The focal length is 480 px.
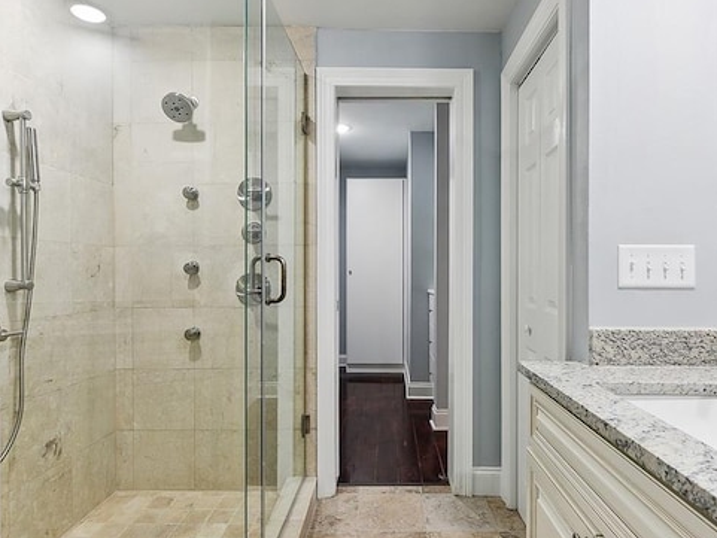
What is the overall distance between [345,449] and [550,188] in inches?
82.5

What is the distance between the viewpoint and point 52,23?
1.54m

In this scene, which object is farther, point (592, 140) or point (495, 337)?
point (495, 337)

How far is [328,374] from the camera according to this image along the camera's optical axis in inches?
95.3

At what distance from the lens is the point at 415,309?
459cm

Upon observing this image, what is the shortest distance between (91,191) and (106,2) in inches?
24.9

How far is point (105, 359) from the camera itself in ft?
5.60

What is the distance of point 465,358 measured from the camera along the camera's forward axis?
94.1 inches

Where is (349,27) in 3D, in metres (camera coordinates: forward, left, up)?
(2.47, 0.04, 1.22)

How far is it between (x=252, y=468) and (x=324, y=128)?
1.62 m

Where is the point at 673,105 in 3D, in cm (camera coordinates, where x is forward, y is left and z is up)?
(132, -88, 46)

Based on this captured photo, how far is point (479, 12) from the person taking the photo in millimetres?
2299

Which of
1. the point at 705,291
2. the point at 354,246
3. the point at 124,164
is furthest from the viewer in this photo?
the point at 354,246

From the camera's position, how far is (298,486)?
2.26 metres

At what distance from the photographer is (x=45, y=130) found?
1.50 m

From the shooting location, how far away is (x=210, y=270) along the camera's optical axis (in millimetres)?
1810

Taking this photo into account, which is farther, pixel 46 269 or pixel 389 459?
pixel 389 459

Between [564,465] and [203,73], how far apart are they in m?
1.72

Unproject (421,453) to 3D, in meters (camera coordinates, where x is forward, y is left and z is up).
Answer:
(2.96, -0.40, -1.16)

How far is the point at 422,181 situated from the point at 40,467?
3738mm

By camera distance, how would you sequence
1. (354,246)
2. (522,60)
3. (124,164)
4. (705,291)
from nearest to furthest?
(705,291) < (124,164) < (522,60) < (354,246)

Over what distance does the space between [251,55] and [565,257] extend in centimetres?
123

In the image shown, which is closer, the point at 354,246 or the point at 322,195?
the point at 322,195
